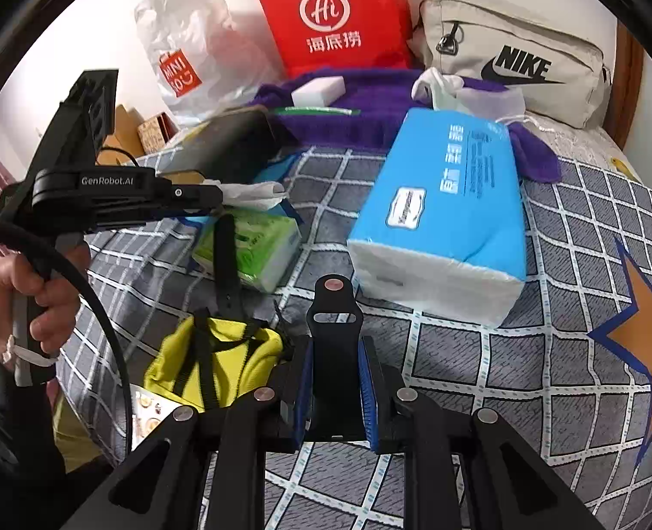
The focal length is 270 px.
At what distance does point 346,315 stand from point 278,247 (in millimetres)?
73

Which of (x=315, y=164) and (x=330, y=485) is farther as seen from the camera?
(x=315, y=164)

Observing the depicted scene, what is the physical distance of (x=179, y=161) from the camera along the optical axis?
0.220 metres

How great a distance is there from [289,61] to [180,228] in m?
0.370

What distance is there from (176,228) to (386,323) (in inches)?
9.47

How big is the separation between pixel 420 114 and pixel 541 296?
0.532 feet

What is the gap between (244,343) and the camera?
143 millimetres

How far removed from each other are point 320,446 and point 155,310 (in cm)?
17.7

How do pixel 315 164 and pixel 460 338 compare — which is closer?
pixel 460 338

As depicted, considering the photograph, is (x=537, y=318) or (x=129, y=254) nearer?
(x=537, y=318)

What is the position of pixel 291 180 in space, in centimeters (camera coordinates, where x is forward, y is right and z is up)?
(24.7, -3.3, 8.2)

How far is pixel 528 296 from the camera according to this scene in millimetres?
132

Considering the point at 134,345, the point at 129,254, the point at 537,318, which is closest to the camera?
the point at 537,318

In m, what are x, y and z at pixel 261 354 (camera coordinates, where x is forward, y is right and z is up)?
(0.130, -0.034, -0.046)

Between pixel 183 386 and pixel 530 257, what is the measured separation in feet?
0.813

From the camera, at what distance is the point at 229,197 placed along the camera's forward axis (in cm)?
18.9

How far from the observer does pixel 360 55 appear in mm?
332

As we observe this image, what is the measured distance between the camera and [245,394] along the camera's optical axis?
7.5 cm

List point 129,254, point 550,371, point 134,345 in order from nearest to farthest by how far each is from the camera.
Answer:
point 550,371 → point 134,345 → point 129,254

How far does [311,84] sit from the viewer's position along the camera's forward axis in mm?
339

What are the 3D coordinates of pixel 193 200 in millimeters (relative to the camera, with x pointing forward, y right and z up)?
(171, -95, 47)

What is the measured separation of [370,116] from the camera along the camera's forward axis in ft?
0.729

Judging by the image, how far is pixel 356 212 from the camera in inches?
8.16
